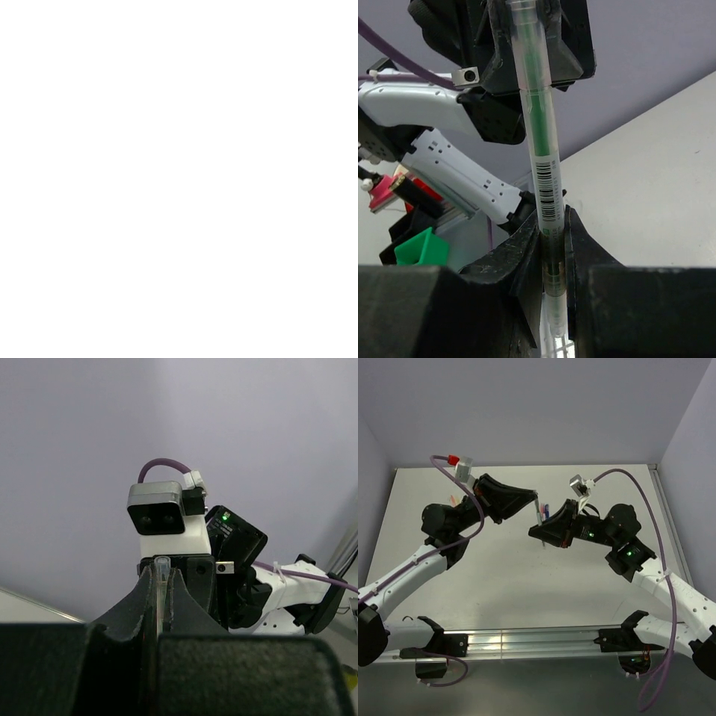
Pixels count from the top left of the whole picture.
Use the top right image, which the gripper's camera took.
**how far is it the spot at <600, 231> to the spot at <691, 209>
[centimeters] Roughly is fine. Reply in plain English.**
distance from the spot at <600, 231> to the spot at <691, 209> is roughly 18 cm

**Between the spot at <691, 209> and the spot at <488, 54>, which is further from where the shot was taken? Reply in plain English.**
Seen from the camera, of the spot at <488, 54> and the spot at <691, 209> the further one is the spot at <691, 209>.

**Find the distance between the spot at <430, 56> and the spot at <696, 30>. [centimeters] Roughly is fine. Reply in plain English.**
Taking depth into account, the spot at <430, 56> and the spot at <696, 30> are 61 cm apart.

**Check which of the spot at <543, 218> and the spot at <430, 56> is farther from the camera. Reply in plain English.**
Looking at the spot at <543, 218> and the spot at <430, 56>, the one further back is the spot at <430, 56>.

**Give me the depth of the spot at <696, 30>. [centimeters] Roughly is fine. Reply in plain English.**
The distance between the camera and the spot at <696, 30> comes out to 65 cm.

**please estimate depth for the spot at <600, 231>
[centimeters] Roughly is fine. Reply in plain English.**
The camera depth at the spot at <600, 231> is 58 cm.

